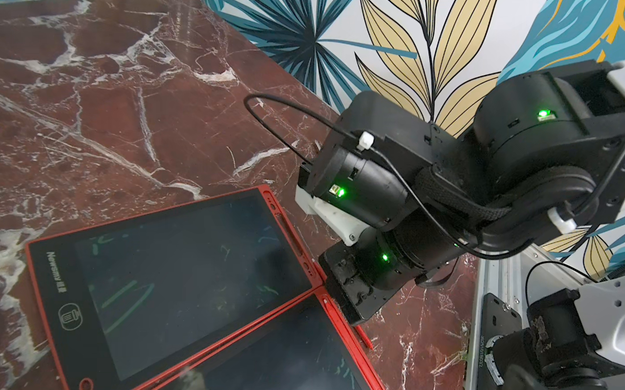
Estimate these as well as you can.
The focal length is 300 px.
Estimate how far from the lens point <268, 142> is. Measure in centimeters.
45.7 centimeters, roughly.
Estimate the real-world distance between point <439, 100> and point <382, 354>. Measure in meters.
I'd say 0.421 meters.
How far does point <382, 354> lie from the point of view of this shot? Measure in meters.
0.331 meters from the camera.
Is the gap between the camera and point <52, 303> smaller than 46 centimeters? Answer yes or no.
yes
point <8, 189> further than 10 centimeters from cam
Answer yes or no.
yes
